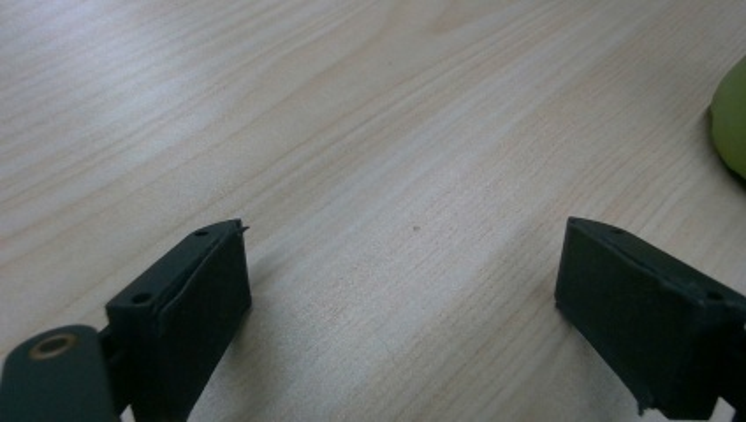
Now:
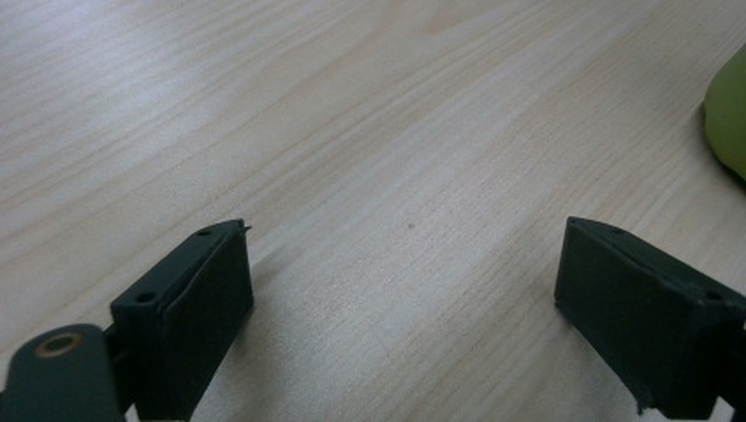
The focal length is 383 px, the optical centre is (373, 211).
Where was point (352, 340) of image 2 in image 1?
[357, 343]
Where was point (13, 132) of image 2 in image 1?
[16, 131]
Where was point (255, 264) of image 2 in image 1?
[255, 265]
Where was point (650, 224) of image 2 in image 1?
[656, 228]
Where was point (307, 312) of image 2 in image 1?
[311, 314]
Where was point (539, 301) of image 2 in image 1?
[544, 305]
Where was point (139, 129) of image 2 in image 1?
[143, 128]
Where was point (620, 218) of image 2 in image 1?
[626, 222]
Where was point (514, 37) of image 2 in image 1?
[520, 39]
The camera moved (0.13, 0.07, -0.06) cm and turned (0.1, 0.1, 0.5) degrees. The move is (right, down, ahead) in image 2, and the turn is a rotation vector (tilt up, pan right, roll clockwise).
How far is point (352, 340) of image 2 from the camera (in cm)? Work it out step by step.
In image 1: (357, 343)
Lens distortion: small
Without the rotation = (357, 343) rotated by (-0.1, -0.1, -0.5) degrees = (357, 344)
Shift in x = 357 - 352 = 5 px, too small to triangulate
Estimated depth ≈ 9.8 cm
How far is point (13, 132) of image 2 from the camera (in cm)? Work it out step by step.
In image 1: (16, 131)
Lens distortion: small
Without the rotation = (16, 131) rotated by (-0.1, -0.1, -0.5) degrees = (14, 135)
Shift in y = 135 - 132 = 3 px, too small to triangulate
Estimated depth ≈ 12.9 cm
